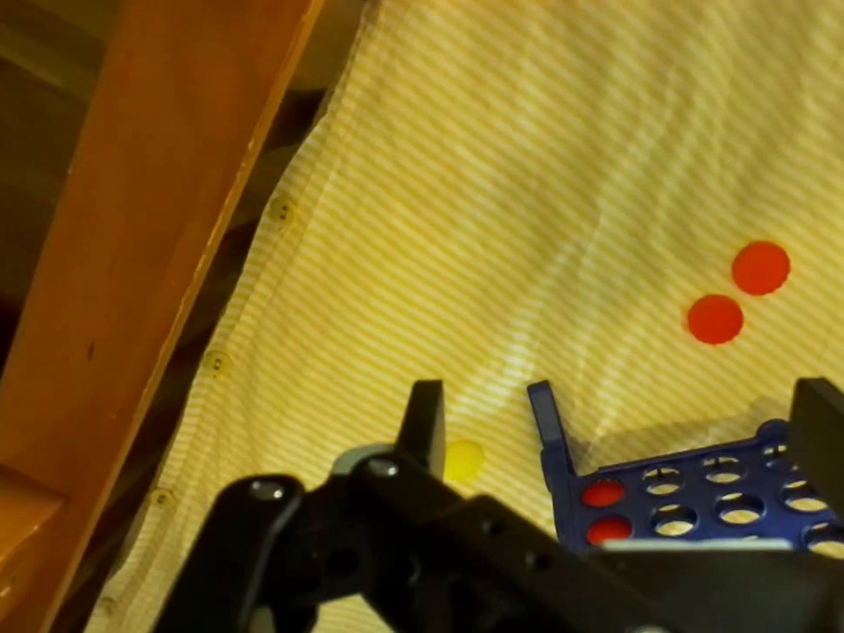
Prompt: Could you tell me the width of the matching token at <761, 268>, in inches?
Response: 1.3 in.

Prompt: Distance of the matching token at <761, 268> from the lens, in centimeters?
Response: 37.5 cm.

